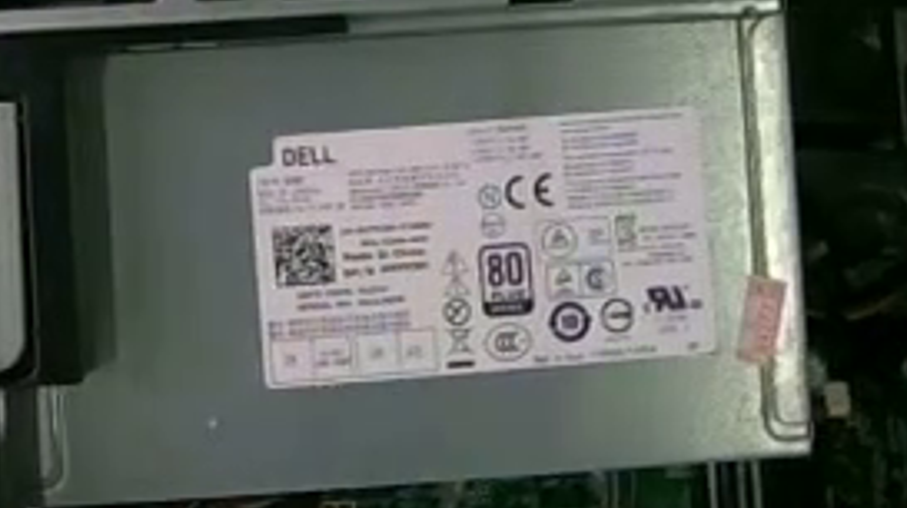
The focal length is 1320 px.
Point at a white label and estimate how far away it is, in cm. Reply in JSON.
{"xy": [490, 244], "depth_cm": 22.4}
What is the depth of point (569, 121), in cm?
22.5
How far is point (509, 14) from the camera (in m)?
0.22
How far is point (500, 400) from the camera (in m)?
0.22
